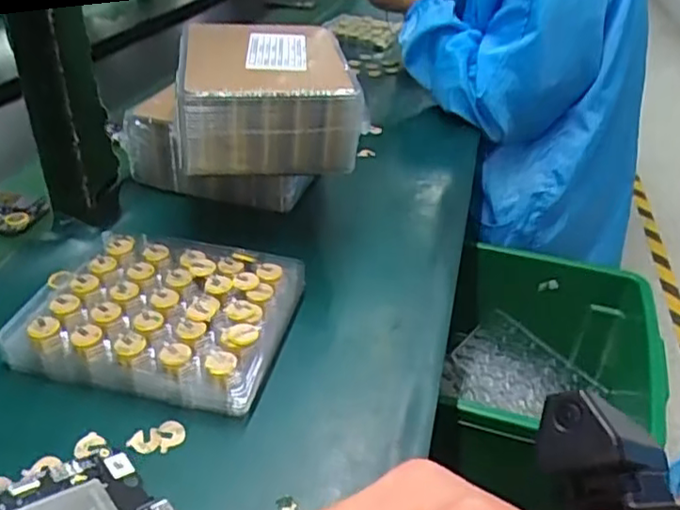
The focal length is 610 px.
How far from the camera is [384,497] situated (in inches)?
6.27

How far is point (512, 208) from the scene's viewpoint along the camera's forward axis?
35.20 inches

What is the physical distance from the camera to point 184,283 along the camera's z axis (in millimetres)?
453

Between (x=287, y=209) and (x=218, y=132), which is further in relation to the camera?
(x=287, y=209)

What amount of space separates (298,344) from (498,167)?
53.4cm

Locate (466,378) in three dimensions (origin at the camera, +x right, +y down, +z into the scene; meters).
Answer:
(0.150, 0.147, 0.733)

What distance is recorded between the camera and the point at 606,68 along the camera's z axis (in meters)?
0.874

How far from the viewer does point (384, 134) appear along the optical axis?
0.755 m

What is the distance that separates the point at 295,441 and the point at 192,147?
241mm

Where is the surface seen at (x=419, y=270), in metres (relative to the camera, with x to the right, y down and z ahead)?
(0.070, 0.014, 0.544)

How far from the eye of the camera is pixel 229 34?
1.604ft

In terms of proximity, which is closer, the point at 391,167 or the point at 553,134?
the point at 391,167

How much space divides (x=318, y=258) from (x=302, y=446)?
0.686ft

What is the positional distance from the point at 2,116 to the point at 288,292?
364 mm

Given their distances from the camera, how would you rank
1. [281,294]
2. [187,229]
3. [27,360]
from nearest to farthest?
[27,360] → [281,294] → [187,229]

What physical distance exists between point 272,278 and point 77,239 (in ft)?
0.607

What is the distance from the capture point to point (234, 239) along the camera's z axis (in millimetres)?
579

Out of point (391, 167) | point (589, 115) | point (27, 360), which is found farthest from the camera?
point (589, 115)

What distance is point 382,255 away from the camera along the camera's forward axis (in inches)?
21.63

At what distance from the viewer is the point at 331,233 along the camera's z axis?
0.570 m

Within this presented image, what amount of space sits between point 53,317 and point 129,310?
1.93 inches

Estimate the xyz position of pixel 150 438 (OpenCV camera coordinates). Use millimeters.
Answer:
(-113, 110, 365)
